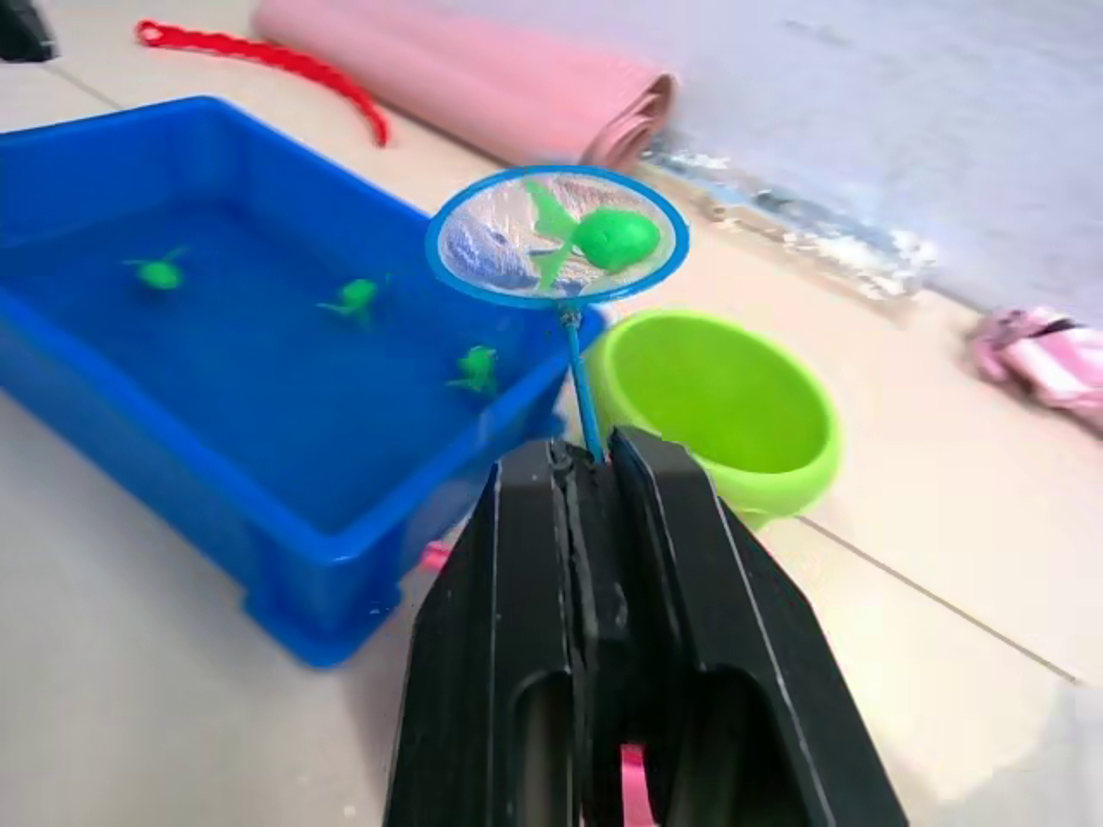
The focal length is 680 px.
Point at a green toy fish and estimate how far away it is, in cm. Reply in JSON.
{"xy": [614, 240], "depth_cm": 19.6}
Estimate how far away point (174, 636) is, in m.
0.251
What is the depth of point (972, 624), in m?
0.346
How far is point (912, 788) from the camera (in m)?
0.276
